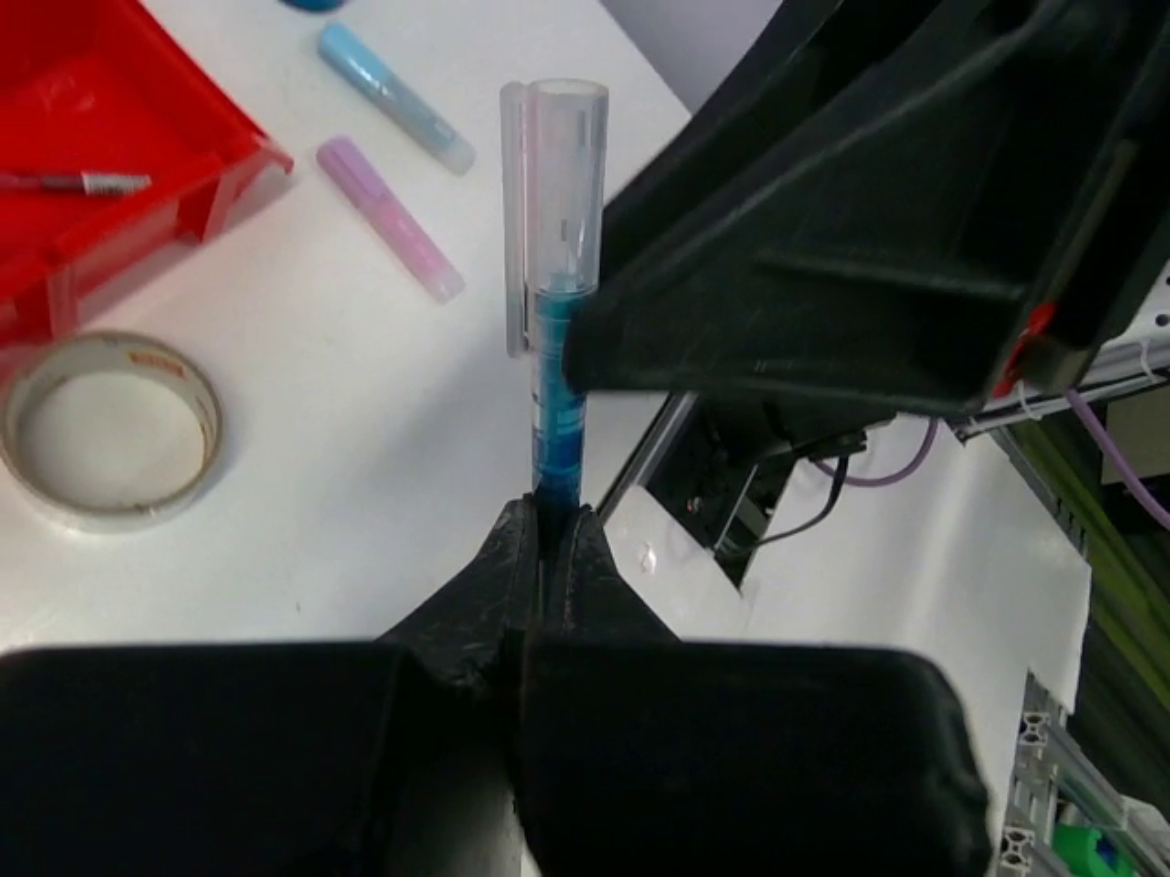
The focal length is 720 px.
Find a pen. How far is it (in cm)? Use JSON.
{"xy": [339, 156], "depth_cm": 43.2}
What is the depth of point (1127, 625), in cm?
283.2
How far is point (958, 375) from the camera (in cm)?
13.3
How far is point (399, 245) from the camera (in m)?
0.449
